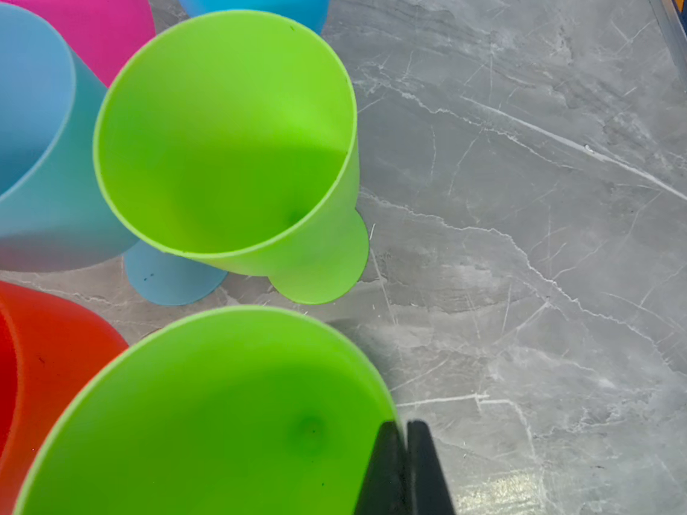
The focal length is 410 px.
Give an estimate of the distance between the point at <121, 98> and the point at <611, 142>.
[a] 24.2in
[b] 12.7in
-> [b]
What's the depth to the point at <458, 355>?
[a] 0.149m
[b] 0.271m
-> [b]
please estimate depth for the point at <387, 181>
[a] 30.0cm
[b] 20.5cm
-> [a]
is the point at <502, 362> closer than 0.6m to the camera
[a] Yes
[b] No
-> [a]
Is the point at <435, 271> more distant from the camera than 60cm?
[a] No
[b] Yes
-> [a]
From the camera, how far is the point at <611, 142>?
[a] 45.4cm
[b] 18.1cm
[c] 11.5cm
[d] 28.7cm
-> [d]
